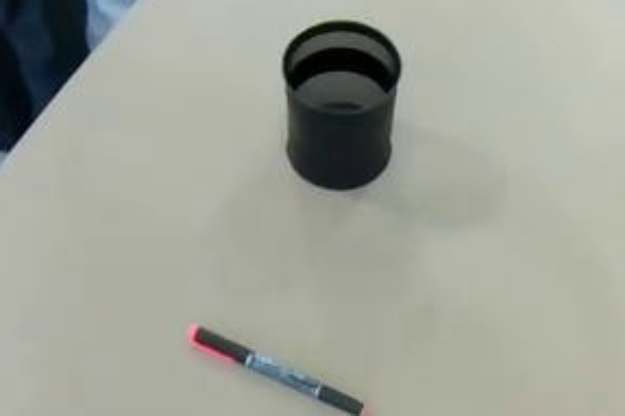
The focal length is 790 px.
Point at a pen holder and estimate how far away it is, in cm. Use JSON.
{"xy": [342, 68], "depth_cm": 56.5}
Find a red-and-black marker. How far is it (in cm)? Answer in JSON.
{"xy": [203, 336], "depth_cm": 55.0}
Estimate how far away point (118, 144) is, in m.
0.635
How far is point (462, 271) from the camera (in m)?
0.559
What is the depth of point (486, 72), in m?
0.629
